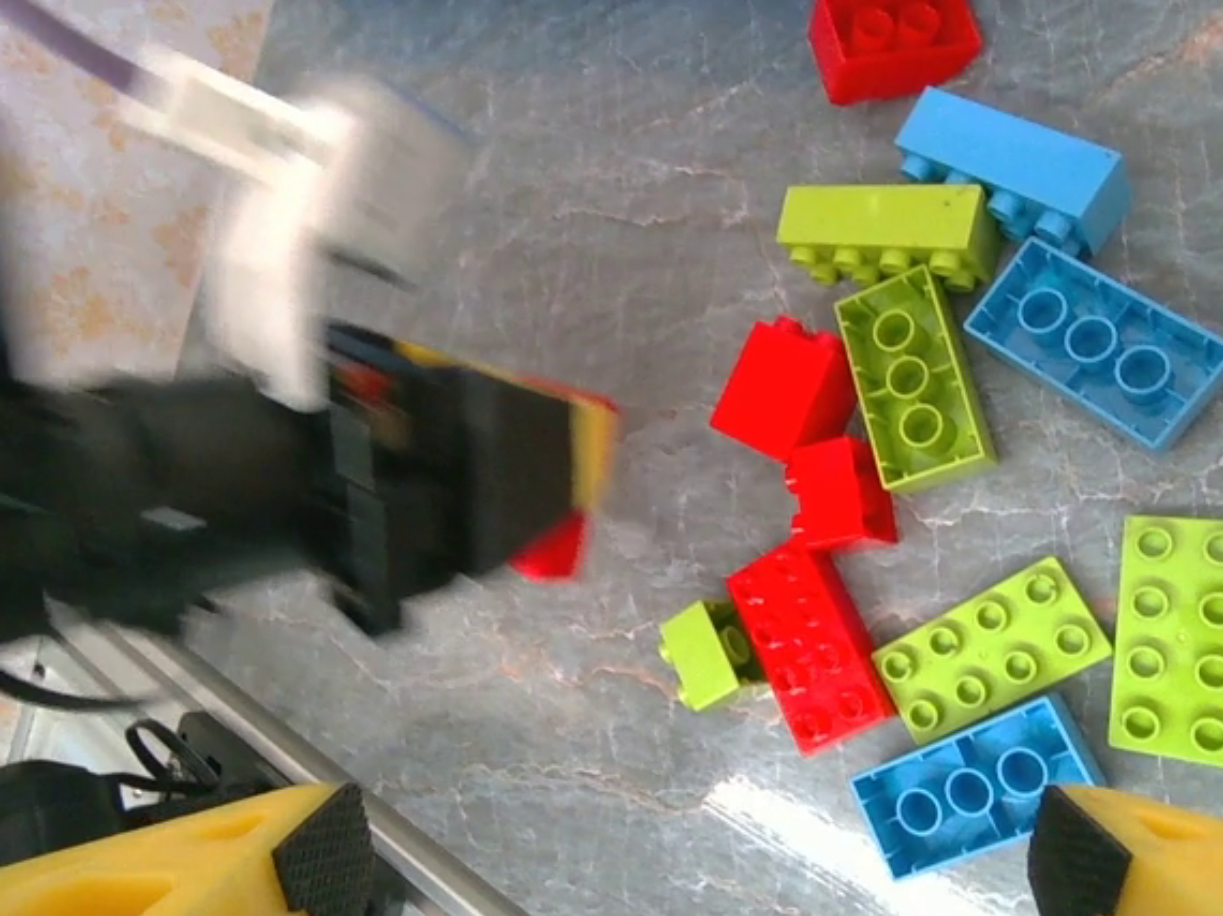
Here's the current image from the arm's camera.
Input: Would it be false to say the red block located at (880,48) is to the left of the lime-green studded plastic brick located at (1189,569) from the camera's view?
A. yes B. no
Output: B
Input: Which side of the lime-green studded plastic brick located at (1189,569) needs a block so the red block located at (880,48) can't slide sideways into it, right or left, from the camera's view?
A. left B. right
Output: A
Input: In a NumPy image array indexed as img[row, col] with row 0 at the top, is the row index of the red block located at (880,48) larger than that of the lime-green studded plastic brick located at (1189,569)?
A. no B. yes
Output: A
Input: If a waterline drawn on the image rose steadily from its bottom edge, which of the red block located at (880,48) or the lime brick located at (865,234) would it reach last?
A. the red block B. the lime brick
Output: A
